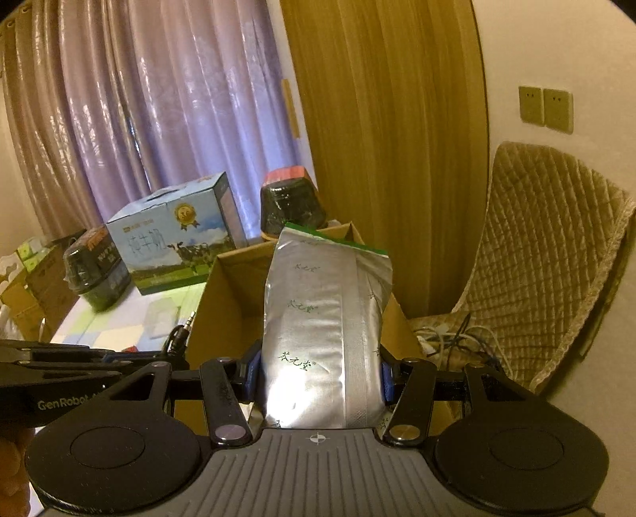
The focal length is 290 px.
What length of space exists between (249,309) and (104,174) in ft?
4.83

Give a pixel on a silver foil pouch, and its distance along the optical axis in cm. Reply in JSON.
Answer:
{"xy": [326, 330], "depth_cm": 11.6}

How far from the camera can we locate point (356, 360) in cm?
10.7

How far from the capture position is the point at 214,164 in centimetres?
138.4

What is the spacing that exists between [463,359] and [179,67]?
1682 millimetres

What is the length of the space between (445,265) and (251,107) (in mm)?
1108

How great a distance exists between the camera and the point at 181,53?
1048 millimetres

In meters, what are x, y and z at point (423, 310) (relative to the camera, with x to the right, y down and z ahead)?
(0.365, 0.119, 0.975)

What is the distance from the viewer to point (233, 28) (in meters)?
1.01

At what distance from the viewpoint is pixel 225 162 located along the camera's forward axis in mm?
1369

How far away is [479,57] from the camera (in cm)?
53.6

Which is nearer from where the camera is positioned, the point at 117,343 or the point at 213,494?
the point at 213,494

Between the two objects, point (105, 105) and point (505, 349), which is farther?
point (105, 105)

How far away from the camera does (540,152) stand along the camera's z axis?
17.70 inches

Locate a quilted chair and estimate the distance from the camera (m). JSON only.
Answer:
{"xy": [557, 263], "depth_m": 0.453}

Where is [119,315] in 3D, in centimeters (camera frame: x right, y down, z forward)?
(-45.7, 9.2, 57.9)

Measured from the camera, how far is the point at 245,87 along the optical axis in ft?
3.87

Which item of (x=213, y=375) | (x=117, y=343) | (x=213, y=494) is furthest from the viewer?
(x=117, y=343)

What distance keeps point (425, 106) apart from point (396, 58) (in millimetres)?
142
